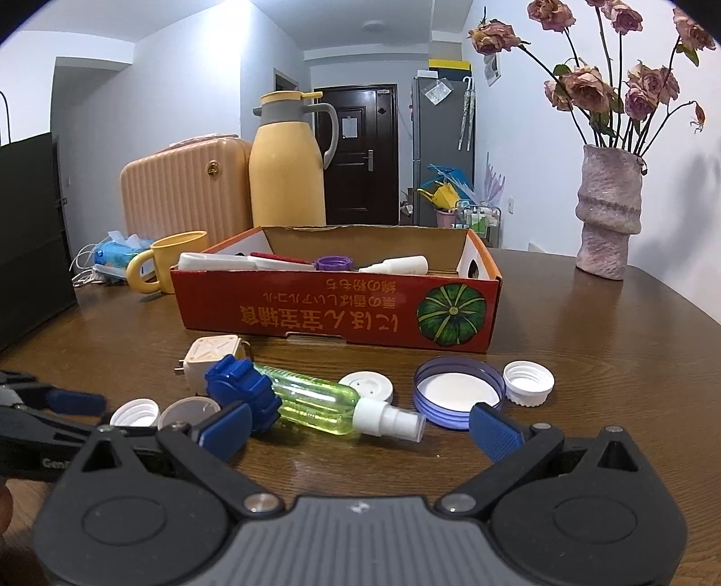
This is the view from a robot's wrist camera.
Which is at less depth: the red cardboard box at (x=333, y=316) or the green spray bottle at (x=321, y=400)? green spray bottle
Which is the more distant of the point at (x=498, y=169) and the point at (x=272, y=386)? point at (x=498, y=169)
As seen in the photo, which lies farther from the camera: the point at (x=167, y=102) or the point at (x=116, y=205)? point at (x=116, y=205)
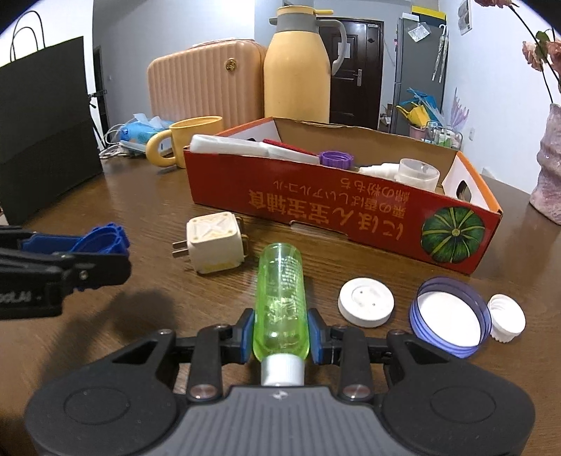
Which is at less depth: the cream plug adapter at (x=216, y=247) or the green bottle at (x=281, y=302)? green bottle
Which is the more distant of the red cardboard box at (x=351, y=218) and the white round lid at (x=366, y=302)? red cardboard box
As seen in the photo, which lies farther from the camera: the blue-rimmed lid at (x=451, y=317) or the purple cap at (x=336, y=160)? purple cap
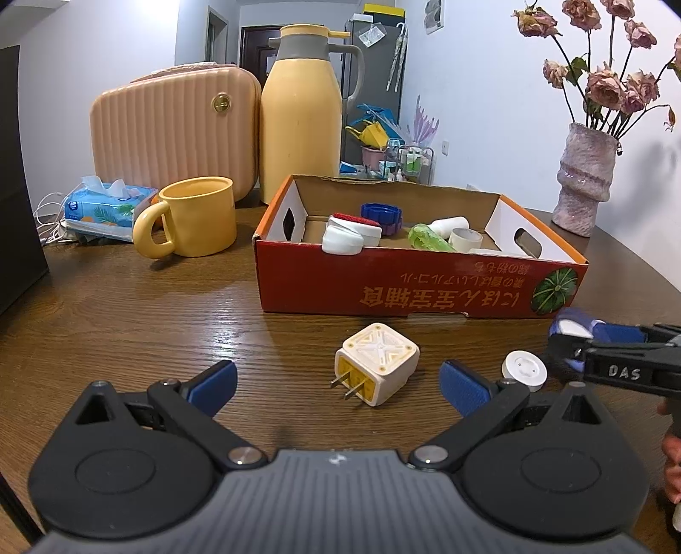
Which is at less depth: the box at (x=409, y=290) or the cream plug adapter at (x=377, y=369)? cream plug adapter
Which is the more distant of the white round cap at (x=525, y=371) and the tall yellow thermos at (x=302, y=119)? tall yellow thermos
As seen in the photo, which lies farther from the camera: the tissue pack at (x=107, y=205) or the pink ribbed case at (x=170, y=132)? pink ribbed case
